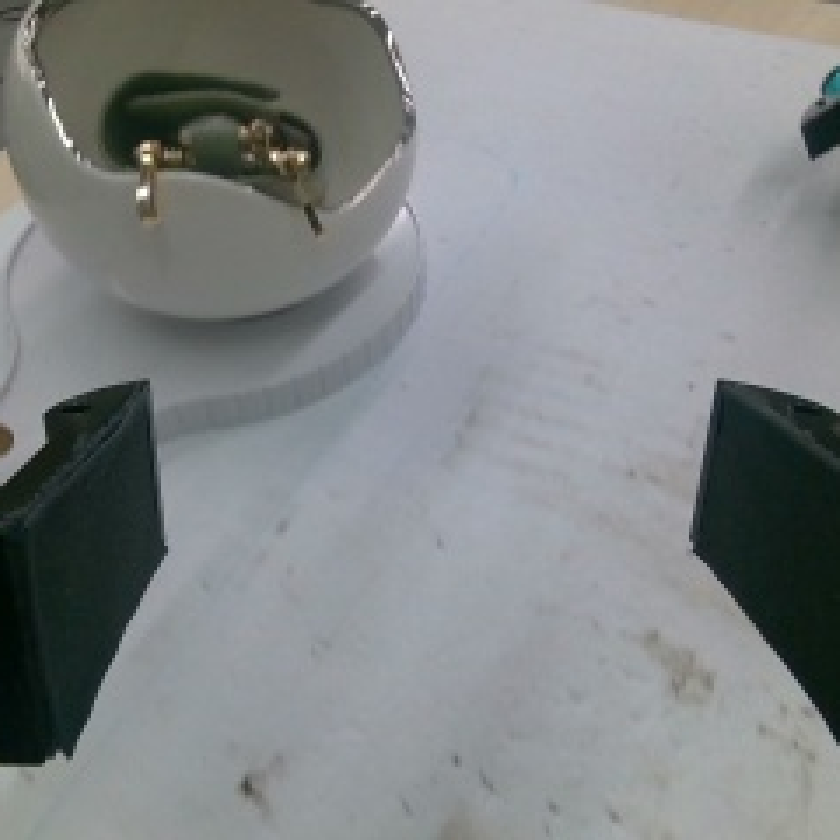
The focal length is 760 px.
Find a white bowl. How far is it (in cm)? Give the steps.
Pixel: (229, 260)
Edge pixels: (12, 159), (414, 159)
Span in pixels = 414 - 12 = 402 px
True span: about 12.3 cm
Depth = focal length * true span / span in pixels = 760 * 12.3 / 402 = 23.3 cm
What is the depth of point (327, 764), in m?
0.190
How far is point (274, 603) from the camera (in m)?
0.218
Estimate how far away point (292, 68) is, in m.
0.286
